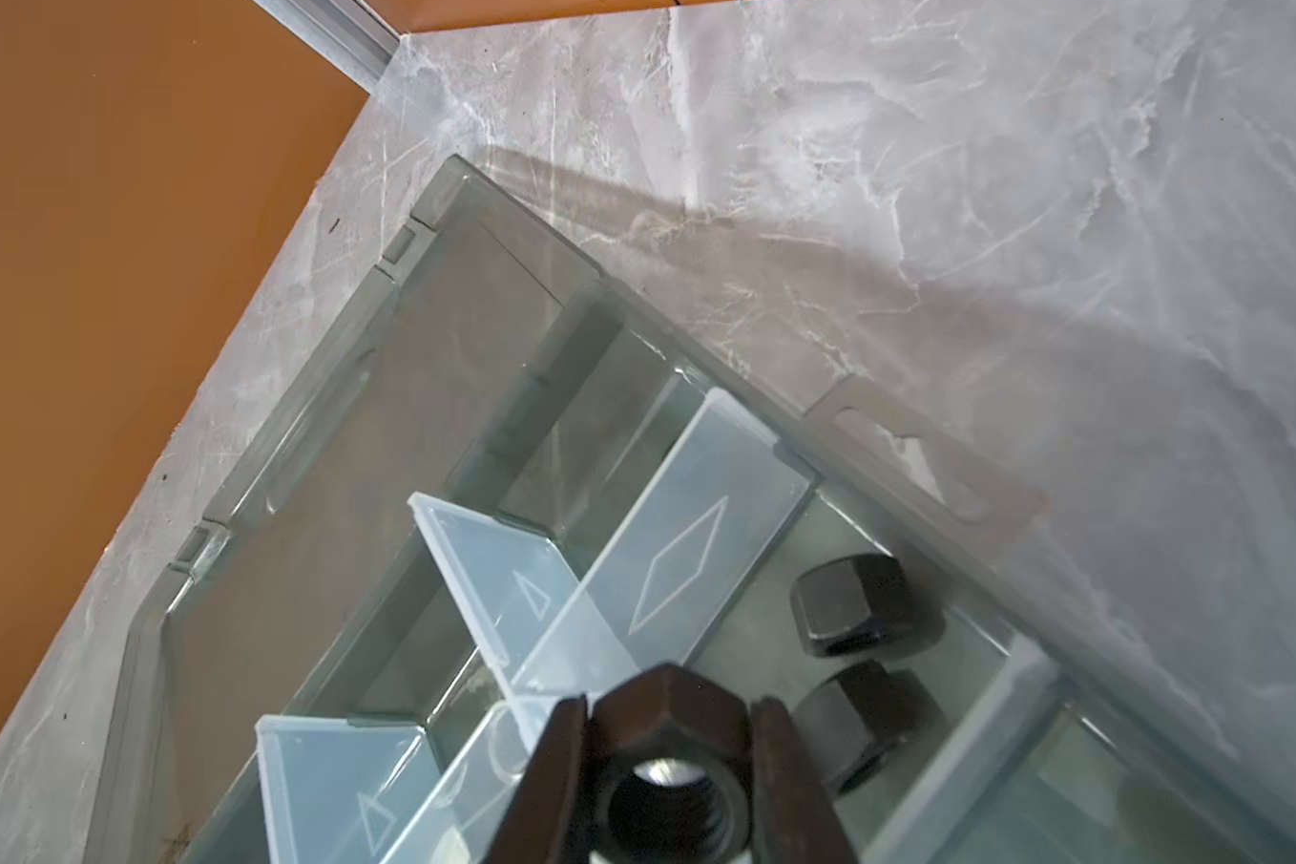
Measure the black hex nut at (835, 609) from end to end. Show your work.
Actual span: about 2.5 cm
Opposite edges: (795, 621), (910, 587)
Span in the image = sqrt((910 - 795)^2 + (621 - 587)^2) = 120 px
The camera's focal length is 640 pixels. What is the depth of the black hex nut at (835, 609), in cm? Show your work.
Depth = focal length * actual span / span in the image = 640 * 2.5 / 120 = 13.3 cm
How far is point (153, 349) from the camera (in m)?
0.47
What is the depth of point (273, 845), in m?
0.15
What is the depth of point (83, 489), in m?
0.47
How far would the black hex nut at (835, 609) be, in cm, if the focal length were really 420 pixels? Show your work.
Depth = focal length * actual span / span in the image = 420 * 2.5 / 120 = 8.8 cm
